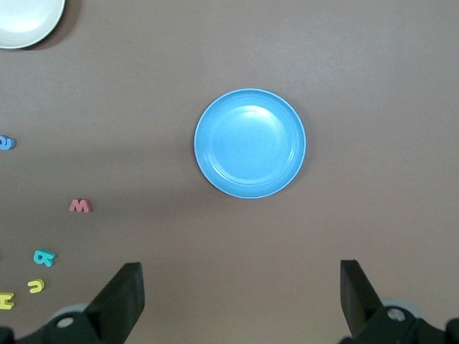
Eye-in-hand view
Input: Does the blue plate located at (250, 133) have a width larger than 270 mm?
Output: No
